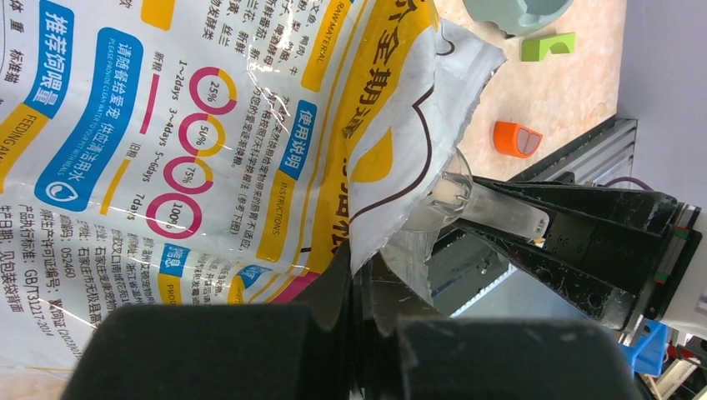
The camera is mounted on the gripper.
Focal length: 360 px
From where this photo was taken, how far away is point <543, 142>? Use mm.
I'd say 541 mm.
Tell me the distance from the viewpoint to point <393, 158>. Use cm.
It's roughly 11.5 cm from the lens.
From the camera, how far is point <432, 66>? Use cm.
Its depth is about 12.3 cm.
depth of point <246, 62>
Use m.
It's about 0.190 m away.
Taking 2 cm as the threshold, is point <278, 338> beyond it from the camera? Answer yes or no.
Yes.
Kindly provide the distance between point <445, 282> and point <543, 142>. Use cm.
They're about 25.8 cm apart.
